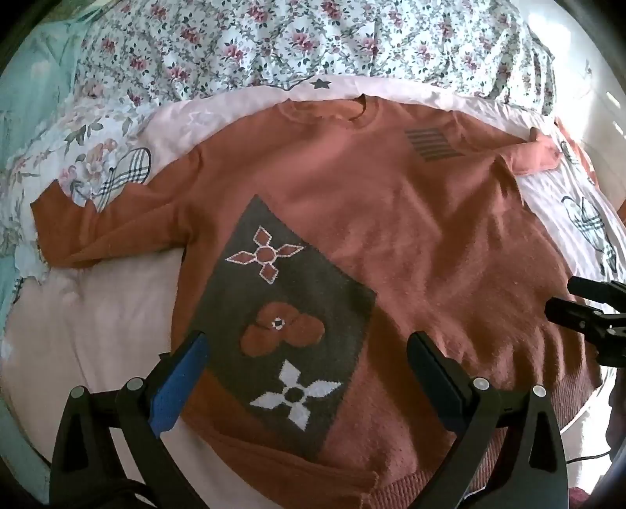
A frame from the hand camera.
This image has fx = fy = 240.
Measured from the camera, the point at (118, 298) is 22.1 cm away.
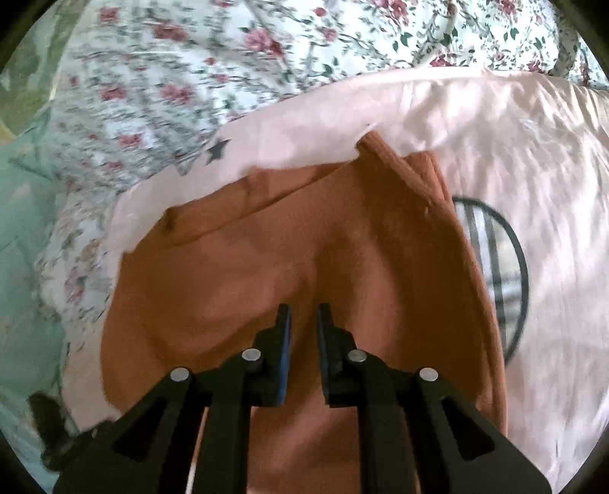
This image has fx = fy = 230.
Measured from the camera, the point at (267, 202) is 20.9 cm away.
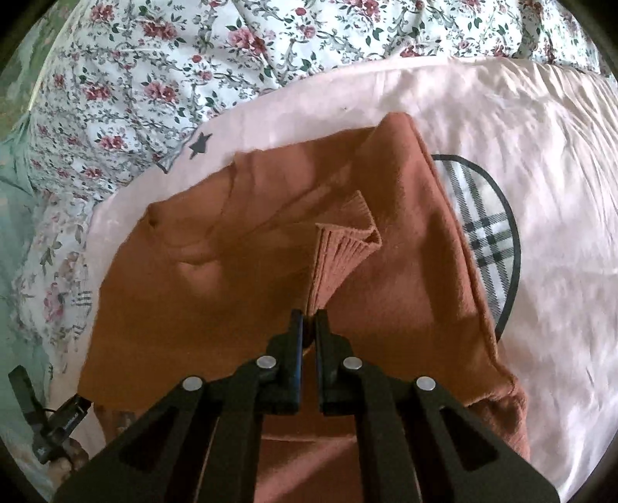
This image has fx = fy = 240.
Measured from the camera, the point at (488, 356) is 9.2 cm away.
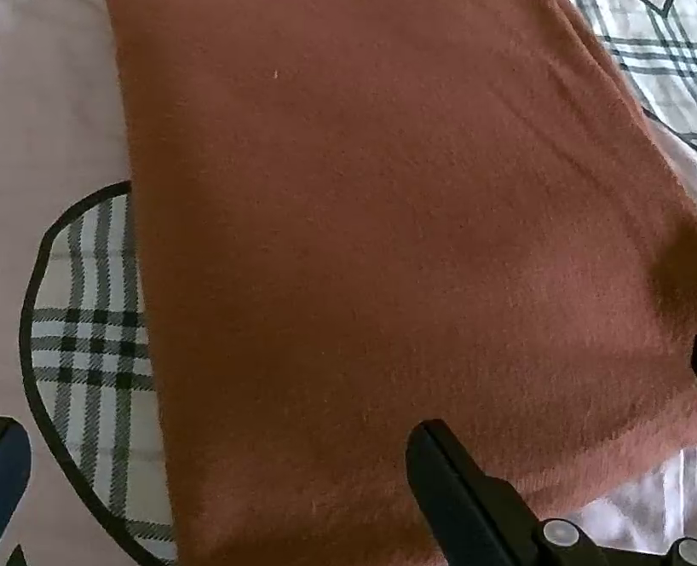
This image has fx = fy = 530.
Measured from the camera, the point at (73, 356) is 17.9 cm away.
